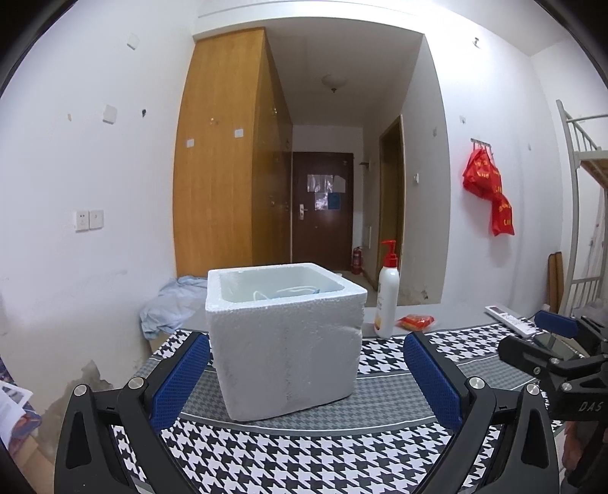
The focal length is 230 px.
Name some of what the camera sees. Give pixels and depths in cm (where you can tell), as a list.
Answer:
- crumpled blue cloth (171, 304): 114.7 cm
- white foam box (285, 342): 23.3 cm
- red packet (416, 322): 47.3 cm
- houndstooth cloth (304, 456): 19.5 cm
- white remote (509, 318)
- white pump bottle (387, 296): 43.6 cm

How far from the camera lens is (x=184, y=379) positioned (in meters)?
0.081

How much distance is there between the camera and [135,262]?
1.059 m

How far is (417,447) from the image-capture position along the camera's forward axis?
0.616 ft

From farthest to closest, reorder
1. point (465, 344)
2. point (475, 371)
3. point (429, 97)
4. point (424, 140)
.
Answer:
point (424, 140), point (429, 97), point (465, 344), point (475, 371)

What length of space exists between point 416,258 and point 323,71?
7.048 ft

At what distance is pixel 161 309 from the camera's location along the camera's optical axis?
3.615ft

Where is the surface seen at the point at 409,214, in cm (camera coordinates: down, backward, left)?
(-44.9, -194.9, -93.9)

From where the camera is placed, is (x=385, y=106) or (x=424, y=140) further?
(x=385, y=106)

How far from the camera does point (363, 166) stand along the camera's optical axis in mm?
3560

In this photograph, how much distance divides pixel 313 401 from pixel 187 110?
1.845m

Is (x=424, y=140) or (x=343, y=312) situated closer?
(x=343, y=312)

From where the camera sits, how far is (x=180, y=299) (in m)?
1.226

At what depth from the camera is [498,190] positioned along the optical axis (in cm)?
110.0

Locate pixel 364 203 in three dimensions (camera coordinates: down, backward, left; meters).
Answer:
(-1.016, -3.710, -0.972)

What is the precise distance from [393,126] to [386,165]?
1.929ft

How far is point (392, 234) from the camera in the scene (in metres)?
2.792

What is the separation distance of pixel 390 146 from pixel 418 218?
131.4 centimetres
